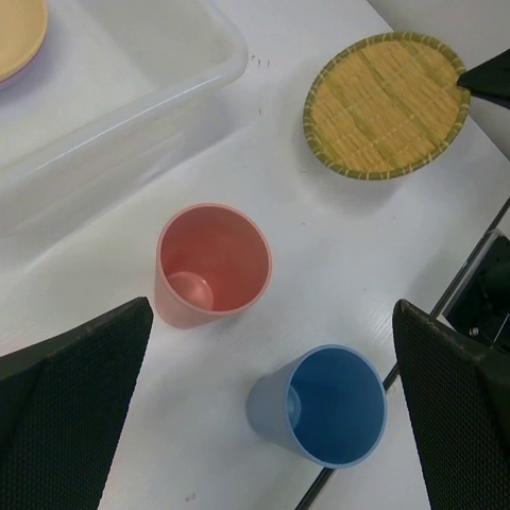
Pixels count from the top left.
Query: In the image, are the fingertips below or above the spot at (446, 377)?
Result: In the image, the fingertips are above the spot at (446, 377).
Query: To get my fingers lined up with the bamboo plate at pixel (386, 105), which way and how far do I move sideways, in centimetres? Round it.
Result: I'd say 11 cm to the right.
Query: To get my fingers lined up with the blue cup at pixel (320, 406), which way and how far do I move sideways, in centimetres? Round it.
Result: I'd say 4 cm to the right.
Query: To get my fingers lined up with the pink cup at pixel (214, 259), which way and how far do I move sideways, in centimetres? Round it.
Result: I'd say 6 cm to the left.
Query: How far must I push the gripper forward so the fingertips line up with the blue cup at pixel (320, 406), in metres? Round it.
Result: 0.06 m along the approach axis.
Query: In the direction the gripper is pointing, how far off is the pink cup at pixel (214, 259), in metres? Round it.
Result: Close to 0.17 m.
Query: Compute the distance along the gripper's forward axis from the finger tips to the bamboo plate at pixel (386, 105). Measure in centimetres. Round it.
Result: 33 cm.
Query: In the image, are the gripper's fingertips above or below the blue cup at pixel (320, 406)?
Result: The gripper's fingertips appear above the blue cup at pixel (320, 406) in the image.
